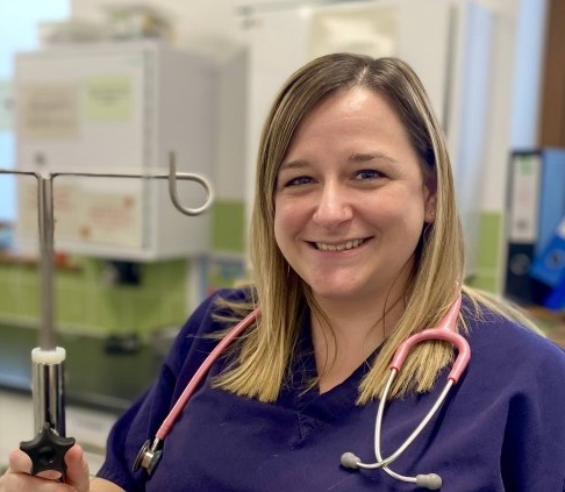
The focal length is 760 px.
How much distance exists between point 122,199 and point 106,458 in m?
1.09

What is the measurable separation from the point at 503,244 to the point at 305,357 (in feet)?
3.51

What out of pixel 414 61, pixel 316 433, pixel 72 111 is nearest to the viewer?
pixel 316 433

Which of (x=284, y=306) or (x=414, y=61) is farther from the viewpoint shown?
(x=414, y=61)

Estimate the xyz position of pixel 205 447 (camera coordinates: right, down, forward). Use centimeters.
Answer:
(-10, 26, 98)

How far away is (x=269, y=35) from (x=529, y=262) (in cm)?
85

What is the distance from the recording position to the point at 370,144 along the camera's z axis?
3.06ft

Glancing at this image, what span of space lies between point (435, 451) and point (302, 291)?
0.32 m

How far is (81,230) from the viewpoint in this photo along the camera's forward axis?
2.17 metres

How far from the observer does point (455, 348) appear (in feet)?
3.07

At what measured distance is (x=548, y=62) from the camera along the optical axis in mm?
2148

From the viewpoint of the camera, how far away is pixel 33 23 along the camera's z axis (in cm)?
299

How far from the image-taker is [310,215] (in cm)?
97

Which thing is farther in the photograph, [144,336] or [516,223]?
[144,336]

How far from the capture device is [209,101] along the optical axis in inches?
88.5

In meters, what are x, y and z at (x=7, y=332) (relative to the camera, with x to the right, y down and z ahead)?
(-0.93, 0.29, 2.52)

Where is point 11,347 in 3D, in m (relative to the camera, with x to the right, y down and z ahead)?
(-0.84, 0.31, 2.31)

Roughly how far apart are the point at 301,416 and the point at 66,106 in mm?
1488

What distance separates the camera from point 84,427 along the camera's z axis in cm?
188

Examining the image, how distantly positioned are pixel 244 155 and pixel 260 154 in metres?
1.23

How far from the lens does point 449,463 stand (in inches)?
33.7

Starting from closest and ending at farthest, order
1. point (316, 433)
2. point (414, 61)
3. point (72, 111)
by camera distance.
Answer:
point (316, 433), point (414, 61), point (72, 111)
